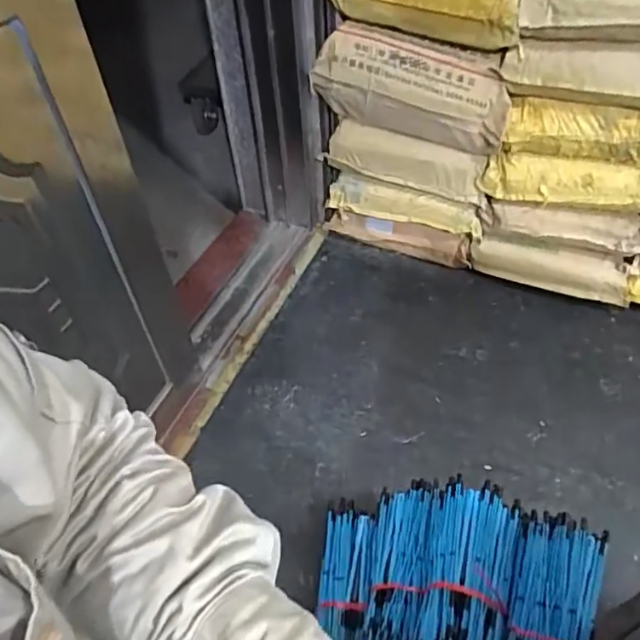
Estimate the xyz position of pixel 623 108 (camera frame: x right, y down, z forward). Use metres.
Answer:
(0.642, -0.447, 1.067)

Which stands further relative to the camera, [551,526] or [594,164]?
[594,164]

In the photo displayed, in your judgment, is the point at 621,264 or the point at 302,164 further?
the point at 302,164

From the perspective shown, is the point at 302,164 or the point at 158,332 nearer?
the point at 158,332

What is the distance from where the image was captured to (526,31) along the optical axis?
103.8cm

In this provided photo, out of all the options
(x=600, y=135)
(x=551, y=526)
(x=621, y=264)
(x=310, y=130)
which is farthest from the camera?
(x=310, y=130)

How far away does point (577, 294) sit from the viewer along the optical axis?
4.403 feet

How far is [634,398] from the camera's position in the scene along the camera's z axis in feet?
3.85

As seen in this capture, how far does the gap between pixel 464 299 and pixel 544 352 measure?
245 mm

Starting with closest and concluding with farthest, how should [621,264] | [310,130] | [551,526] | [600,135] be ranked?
1. [551,526]
2. [600,135]
3. [621,264]
4. [310,130]

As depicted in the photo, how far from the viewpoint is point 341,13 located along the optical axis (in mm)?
1179

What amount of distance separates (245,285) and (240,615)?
123.1 centimetres

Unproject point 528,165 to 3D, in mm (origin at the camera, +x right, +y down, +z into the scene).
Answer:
(495, -365, 1225)

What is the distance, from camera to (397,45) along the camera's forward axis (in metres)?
1.18

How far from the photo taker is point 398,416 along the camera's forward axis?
1.21 metres

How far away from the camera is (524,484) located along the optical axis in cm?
106.8

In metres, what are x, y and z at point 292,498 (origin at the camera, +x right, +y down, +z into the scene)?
(-0.052, 0.373, 1.173)

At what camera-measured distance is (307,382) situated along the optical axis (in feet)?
4.15

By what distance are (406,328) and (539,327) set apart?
0.34 m

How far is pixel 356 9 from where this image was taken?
45.10 inches

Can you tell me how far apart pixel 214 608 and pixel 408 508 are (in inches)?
25.55

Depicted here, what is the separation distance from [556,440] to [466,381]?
0.23 m

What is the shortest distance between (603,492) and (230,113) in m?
1.27
